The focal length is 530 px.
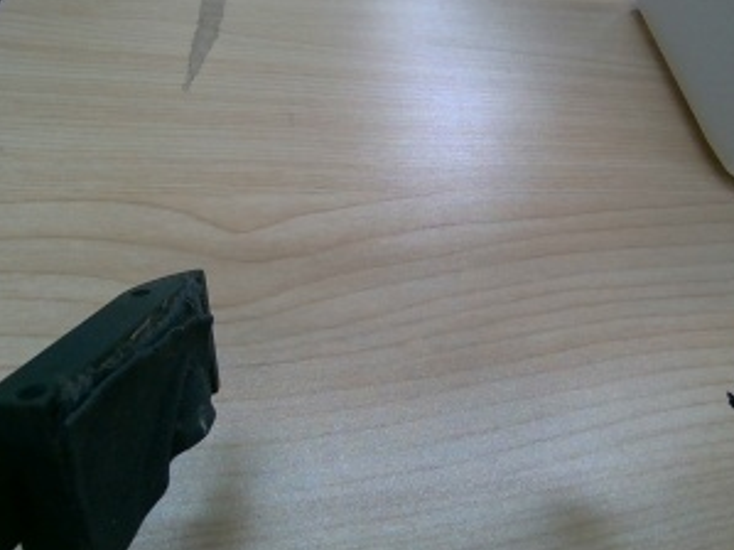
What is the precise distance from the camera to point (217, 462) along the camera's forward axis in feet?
0.362

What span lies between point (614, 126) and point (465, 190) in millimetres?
77

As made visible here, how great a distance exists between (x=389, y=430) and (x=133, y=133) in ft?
0.395

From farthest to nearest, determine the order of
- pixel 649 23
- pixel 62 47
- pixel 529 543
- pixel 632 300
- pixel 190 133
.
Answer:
1. pixel 649 23
2. pixel 62 47
3. pixel 190 133
4. pixel 632 300
5. pixel 529 543

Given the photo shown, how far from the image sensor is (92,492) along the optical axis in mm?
62

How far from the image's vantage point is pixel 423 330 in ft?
0.437

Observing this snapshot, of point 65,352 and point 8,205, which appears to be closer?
point 65,352

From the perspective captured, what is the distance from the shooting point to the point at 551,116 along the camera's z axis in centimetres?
19.6

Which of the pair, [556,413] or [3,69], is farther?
[3,69]

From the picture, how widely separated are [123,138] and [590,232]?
14.5 cm

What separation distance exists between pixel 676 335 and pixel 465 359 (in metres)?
0.061

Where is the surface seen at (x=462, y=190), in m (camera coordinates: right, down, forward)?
(0.030, -0.027, 0.167)

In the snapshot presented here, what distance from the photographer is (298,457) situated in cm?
11.2

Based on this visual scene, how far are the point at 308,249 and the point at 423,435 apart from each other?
59 millimetres

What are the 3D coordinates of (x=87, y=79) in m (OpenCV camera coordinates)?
(-0.091, -0.064, 0.185)

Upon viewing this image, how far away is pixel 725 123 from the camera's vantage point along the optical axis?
0.581 feet

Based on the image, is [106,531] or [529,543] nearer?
[106,531]

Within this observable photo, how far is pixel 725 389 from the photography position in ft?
0.418

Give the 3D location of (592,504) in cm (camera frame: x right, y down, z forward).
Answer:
(4.8, 4.9, 10.8)

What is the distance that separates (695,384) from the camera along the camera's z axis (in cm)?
12.8

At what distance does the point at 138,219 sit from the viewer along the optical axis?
0.489 feet

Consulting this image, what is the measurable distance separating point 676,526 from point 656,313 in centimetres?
5.8

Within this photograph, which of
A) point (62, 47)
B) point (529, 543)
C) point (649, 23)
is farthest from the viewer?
point (649, 23)
